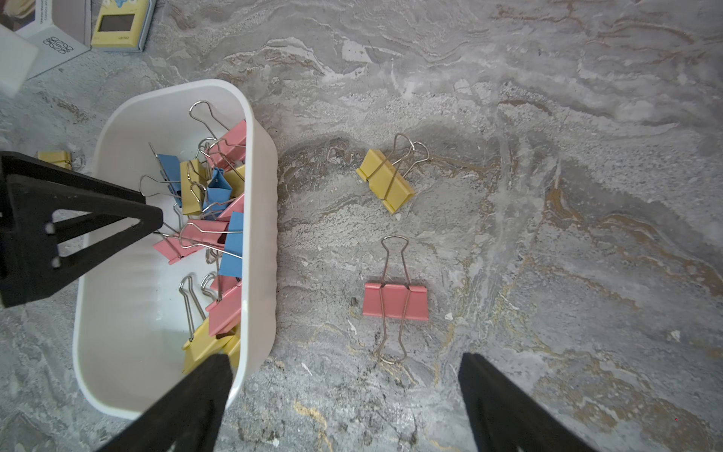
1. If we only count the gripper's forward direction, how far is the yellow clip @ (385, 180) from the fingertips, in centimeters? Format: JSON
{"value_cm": 15}
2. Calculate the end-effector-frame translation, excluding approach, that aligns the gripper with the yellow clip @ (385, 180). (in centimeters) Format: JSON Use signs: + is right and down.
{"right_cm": 3, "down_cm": -2}
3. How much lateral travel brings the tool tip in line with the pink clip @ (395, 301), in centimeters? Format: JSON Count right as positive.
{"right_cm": 4}
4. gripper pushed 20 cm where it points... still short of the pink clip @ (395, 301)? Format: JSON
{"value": false}
